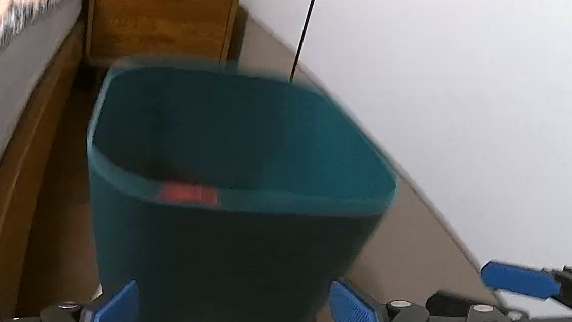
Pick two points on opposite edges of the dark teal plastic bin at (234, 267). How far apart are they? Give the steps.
True size ≈ 17.9 cm
Edge pixels: (93, 226), (375, 226)
Size in the image = 375 - 93 = 282 px
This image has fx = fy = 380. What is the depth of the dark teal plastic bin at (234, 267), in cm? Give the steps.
Depth = focal length × true size / size in the image = 380 × 17.9 / 282 = 24.1 cm
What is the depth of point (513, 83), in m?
0.31
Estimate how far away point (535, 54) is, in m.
0.28
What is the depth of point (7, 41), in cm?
38.8
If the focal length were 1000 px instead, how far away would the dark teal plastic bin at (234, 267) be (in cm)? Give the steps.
Depth = focal length × true size / size in the image = 1000 × 17.9 / 282 = 63.5 cm
